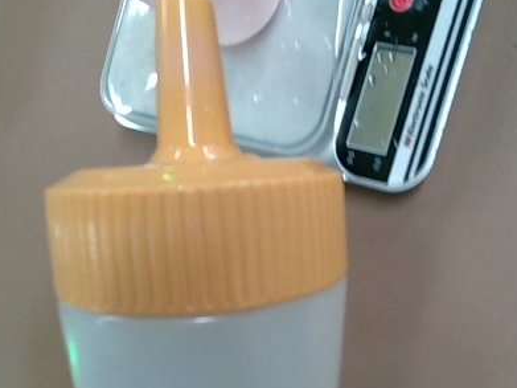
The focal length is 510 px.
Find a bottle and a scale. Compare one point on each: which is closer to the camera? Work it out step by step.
Bottle: pixel (200, 258), depth: about 6.7 cm
Scale: pixel (344, 84), depth: about 26.3 cm
Comparison: 6.7 < 26.3
Answer: bottle
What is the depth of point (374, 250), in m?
0.282
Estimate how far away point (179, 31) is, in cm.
8.2
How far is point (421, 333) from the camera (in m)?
0.273
